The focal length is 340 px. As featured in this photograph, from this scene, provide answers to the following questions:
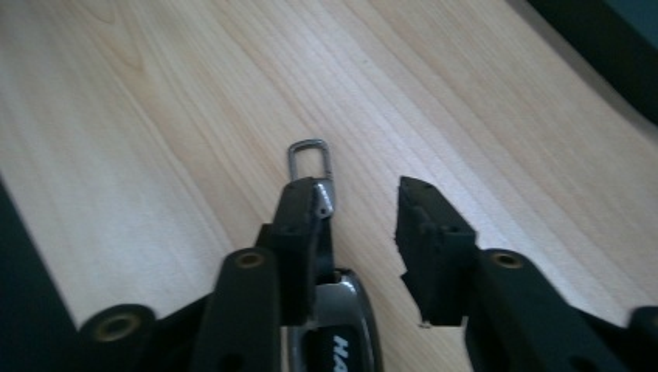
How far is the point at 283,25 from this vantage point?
0.642 feet

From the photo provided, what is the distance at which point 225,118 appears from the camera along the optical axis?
18.7 cm

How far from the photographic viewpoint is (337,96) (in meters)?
0.185

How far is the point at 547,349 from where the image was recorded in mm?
49

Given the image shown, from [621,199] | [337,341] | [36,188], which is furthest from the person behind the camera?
[36,188]

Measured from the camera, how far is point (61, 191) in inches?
7.30

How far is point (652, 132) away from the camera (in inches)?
6.65

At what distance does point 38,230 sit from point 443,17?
0.252 metres

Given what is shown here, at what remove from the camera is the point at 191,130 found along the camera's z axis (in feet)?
0.613

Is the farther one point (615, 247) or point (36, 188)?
point (36, 188)

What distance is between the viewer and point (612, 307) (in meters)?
0.155

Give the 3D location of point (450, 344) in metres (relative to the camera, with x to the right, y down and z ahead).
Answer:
(0.057, 0.075, 0.157)

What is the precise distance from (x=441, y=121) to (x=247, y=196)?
0.109 metres

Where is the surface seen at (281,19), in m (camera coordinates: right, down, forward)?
(-0.027, -0.097, 0.196)

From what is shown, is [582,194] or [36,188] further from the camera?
[36,188]

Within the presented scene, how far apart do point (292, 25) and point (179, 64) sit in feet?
0.229

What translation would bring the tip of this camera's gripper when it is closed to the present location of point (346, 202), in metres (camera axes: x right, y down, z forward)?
(0.001, 0.002, 0.061)

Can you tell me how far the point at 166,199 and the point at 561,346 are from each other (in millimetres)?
179

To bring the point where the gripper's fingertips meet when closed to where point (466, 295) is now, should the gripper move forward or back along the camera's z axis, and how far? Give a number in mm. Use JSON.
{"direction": "back", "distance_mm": 37}

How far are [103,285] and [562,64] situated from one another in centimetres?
26.9

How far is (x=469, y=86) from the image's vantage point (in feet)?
0.592

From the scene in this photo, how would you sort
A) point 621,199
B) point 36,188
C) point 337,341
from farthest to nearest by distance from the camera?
point 36,188, point 621,199, point 337,341

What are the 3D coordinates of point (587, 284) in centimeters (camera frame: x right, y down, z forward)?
(12.2, 4.7, 15.8)

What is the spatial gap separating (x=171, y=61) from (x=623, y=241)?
0.840 feet

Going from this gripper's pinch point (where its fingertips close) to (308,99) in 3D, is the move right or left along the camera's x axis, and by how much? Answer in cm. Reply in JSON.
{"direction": "left", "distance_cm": 2.0}

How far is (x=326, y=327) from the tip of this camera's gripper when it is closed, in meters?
0.063
